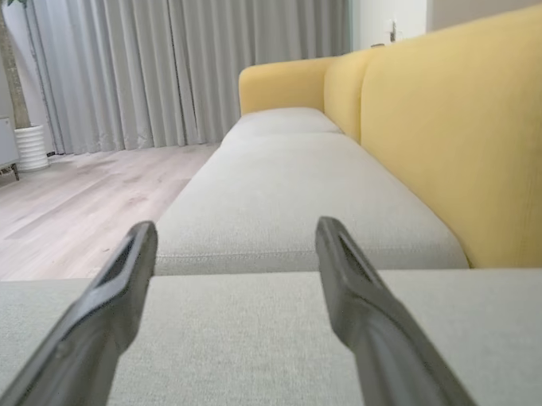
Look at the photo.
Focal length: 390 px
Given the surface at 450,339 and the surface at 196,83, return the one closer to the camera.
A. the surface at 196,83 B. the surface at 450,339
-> B
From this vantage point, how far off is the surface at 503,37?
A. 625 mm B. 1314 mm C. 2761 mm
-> A
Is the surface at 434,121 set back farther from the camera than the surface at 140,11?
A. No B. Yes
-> A
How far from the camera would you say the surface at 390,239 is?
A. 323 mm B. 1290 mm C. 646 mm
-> C
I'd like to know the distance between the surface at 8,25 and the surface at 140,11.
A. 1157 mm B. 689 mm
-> A
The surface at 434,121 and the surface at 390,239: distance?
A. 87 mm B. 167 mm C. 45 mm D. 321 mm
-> D
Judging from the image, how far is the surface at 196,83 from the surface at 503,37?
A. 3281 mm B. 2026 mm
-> A
